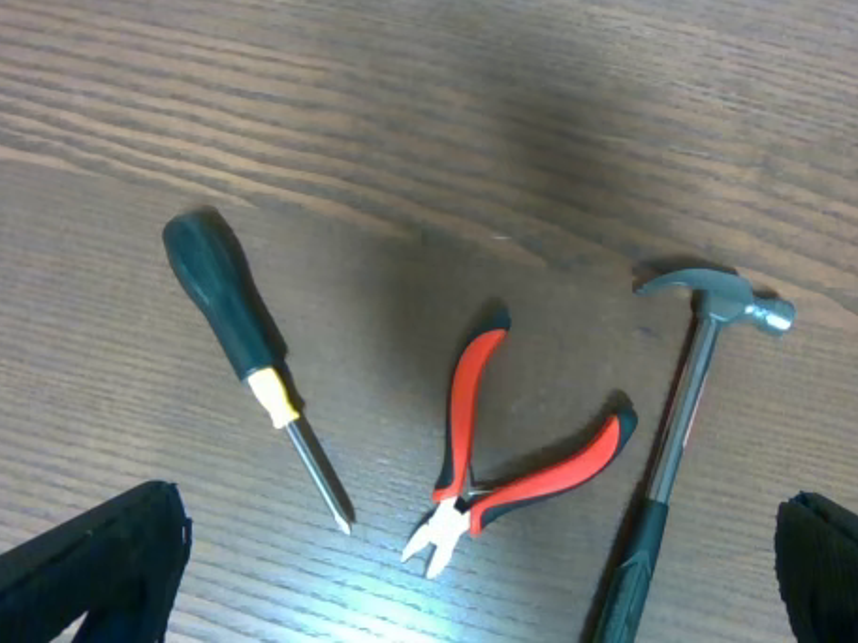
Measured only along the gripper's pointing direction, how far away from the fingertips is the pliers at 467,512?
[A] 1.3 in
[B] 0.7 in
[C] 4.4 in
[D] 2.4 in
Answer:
C
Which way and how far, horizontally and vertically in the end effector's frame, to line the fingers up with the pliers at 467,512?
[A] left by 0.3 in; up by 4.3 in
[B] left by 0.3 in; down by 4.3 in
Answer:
B
